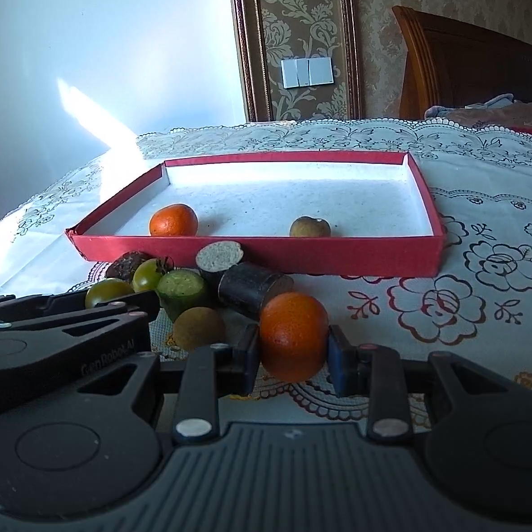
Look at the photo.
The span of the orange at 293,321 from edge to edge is 3 cm.
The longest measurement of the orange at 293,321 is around 4 cm.
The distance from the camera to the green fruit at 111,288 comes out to 17 cm.
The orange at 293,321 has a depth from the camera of 13 cm.
